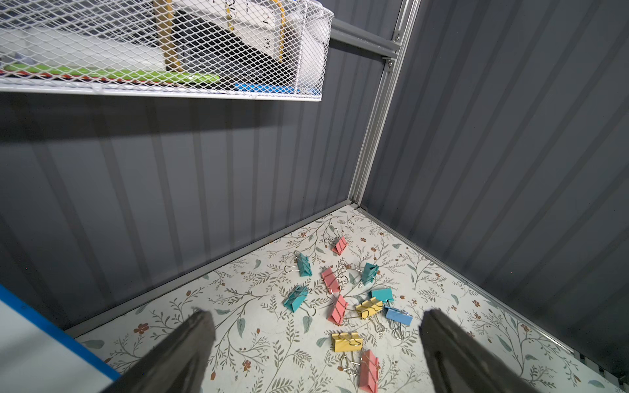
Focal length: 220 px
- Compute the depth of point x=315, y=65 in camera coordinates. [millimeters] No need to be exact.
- 315 mm
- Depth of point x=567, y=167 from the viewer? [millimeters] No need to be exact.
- 451 mm
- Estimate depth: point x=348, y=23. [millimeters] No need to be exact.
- 476 mm
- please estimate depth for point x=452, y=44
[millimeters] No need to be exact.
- 539 mm
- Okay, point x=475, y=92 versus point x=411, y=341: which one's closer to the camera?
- point x=411, y=341
